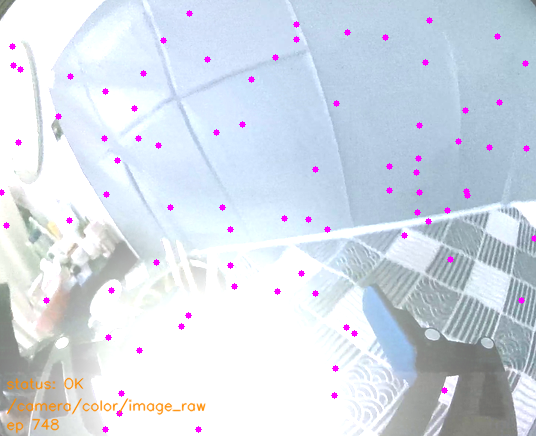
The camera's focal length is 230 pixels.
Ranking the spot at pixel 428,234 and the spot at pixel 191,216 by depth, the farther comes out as the spot at pixel 191,216.
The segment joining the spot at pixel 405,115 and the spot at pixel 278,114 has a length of 18.1 centimetres.
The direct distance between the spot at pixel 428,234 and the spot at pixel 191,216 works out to 45.4 centimetres.
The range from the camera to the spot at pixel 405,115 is 25.2 centimetres.
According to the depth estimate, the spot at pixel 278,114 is 29.5 centimetres from the camera.
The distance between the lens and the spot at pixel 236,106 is 29.9 centimetres.
